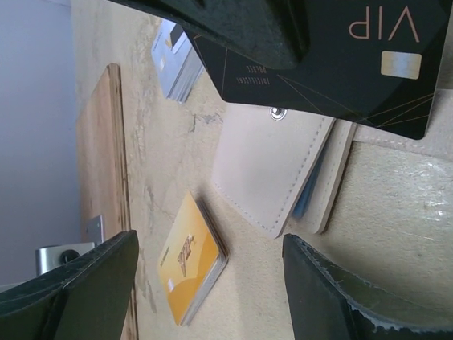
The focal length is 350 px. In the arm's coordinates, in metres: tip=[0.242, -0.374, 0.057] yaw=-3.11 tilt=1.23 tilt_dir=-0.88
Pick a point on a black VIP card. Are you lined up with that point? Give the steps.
Black VIP card: at (332, 54)
Going straight down, the gripper lands at: (260, 237)
Offset right in the picture ≈ 0.054 m
Offset up in the picture ≈ 0.066 m
Picture right, in the arm's axes = (cos(yaw), sin(yaw)) = (cos(-3.11), sin(-3.11)) = (-1.000, -0.032)
Picture up, in the arm's axes = (-sin(yaw), cos(yaw)) = (0.032, -1.000)
Move = offset right × picture right + offset up × picture up = 0.054 × (-1.000, -0.032) + 0.066 × (0.032, -1.000) = (-0.052, -0.068) m
New position = tip + move = (0.242, -0.374) + (-0.052, -0.068) = (0.190, -0.442) m
Distance to move = √((-0.052)² + (-0.068)²) = 0.086 m
Lined up (within 0.02 m)? 0.086 ≥ 0.02, so no
